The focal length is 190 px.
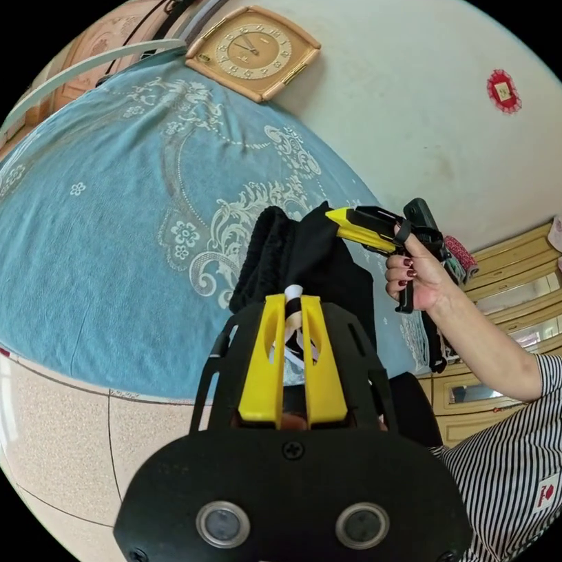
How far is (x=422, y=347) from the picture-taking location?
92.6cm

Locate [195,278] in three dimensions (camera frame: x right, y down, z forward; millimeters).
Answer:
(-133, -6, 289)

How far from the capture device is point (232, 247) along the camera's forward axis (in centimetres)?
35.5

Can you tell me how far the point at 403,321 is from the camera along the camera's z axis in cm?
85.7

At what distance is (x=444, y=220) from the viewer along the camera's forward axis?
54.13 inches

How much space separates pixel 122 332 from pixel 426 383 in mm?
2643

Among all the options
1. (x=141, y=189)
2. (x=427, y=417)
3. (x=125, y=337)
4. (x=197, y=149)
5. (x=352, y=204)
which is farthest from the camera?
(x=352, y=204)

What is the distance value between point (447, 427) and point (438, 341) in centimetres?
127.9

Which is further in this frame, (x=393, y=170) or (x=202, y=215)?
(x=393, y=170)

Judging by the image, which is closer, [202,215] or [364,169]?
[202,215]

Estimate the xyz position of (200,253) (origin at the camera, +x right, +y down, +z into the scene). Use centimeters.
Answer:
(-13.3, -4.7, 30.8)

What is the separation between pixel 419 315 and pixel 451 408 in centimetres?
160.0

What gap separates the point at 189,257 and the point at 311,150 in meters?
0.819

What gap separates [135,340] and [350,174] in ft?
4.038

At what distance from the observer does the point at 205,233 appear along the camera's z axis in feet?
1.075

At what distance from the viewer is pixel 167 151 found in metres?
0.326

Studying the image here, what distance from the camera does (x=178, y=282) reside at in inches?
10.52

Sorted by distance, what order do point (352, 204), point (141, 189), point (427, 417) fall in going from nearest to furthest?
point (141, 189), point (427, 417), point (352, 204)

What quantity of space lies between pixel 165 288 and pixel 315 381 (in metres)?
0.259

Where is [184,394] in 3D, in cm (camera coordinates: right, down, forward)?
(-14.2, 15.9, 22.9)

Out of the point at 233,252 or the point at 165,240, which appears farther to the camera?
the point at 233,252

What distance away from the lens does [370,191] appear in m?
1.304

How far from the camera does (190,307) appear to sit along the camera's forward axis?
0.267 meters
